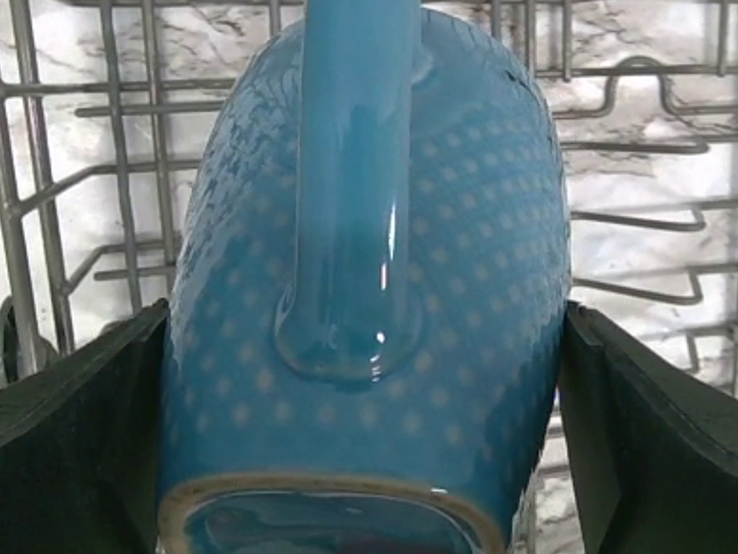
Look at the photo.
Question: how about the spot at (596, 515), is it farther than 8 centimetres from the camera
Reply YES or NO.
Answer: YES

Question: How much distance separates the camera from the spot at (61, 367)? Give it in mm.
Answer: around 109 millimetres

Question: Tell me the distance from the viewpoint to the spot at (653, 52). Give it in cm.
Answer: around 29.6 centimetres

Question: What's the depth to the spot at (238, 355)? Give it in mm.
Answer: around 101 millimetres

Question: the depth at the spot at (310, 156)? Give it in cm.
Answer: around 9.8 centimetres

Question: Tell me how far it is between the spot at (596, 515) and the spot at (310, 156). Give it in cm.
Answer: around 7.1 centimetres

